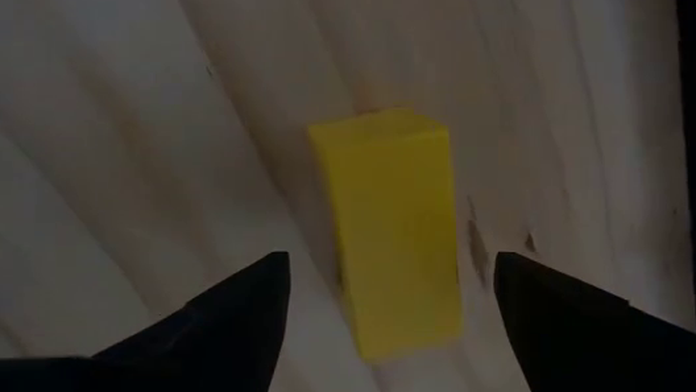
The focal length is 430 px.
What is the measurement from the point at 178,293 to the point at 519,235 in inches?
4.13

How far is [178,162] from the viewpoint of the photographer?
0.108 meters

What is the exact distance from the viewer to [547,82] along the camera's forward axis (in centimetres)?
12.0

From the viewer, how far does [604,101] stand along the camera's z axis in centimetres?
12.6

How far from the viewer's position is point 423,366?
0.484 feet

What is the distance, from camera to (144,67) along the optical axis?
99 mm

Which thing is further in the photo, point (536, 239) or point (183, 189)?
point (536, 239)

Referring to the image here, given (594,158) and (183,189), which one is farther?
(594,158)

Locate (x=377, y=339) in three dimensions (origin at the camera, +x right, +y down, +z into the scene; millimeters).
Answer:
(7, 35, 105)

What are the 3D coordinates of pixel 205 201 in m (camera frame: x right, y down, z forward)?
(-0.037, 0.001, 0.113)

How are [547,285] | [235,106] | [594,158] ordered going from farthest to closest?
[594,158], [235,106], [547,285]

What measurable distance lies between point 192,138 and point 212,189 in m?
0.014

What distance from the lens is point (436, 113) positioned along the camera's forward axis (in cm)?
11.7

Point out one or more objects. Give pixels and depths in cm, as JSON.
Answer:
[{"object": "yellow block", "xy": [390, 225], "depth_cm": 9.6}]

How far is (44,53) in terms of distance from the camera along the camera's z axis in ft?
0.310

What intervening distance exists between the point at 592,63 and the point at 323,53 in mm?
77

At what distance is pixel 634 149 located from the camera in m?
0.134
